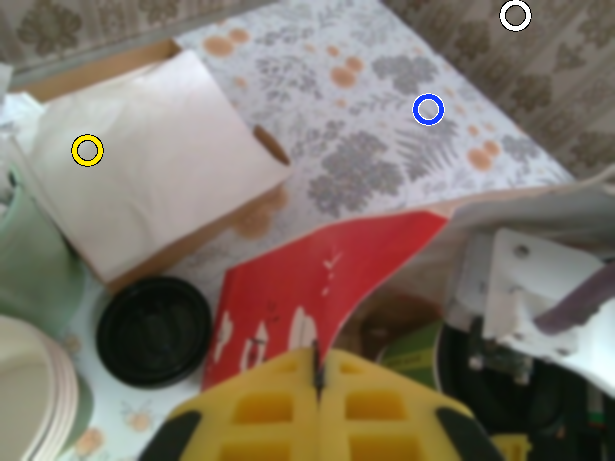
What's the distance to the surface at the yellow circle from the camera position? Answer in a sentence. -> It's about 346 millimeters away.
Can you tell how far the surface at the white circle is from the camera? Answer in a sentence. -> The camera is 602 millimeters from the surface at the white circle.
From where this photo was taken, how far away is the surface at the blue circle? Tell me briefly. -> Somewhere near 579 millimeters.
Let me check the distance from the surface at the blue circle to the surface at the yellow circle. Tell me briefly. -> Just about 468 millimeters.
